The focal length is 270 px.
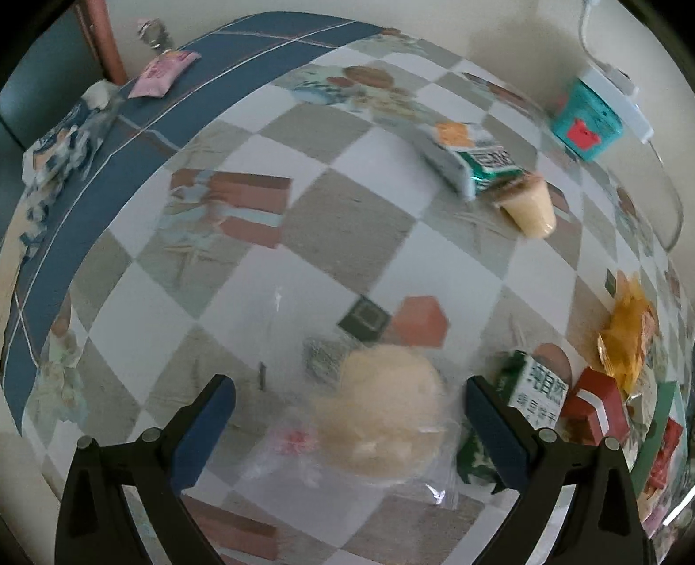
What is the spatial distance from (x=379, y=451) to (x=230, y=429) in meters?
0.072

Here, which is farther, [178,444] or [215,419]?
[215,419]

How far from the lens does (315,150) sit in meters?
0.168

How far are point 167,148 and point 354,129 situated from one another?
14.9 cm

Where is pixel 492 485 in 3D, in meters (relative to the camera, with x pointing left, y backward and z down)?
(-0.086, -0.108, 0.116)

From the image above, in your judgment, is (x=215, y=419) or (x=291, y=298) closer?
(x=215, y=419)

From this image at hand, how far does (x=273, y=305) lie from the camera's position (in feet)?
0.435

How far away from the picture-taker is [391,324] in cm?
13.5

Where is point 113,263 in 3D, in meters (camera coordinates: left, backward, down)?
(0.154, -0.130, -0.016)

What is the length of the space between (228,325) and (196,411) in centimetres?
5.8

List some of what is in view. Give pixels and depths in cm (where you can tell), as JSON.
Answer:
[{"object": "pink packet", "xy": [164, 73]}, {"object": "clear wrapper", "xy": [383, 407]}, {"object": "cup", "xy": [530, 206], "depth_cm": 13.9}]

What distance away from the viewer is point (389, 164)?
0.170m

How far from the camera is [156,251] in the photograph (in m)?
0.135

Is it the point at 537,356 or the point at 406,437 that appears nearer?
the point at 406,437

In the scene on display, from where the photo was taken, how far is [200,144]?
0.542 ft

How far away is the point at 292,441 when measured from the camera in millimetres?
112

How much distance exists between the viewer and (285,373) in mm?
122

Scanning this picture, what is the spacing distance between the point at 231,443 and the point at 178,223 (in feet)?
0.426
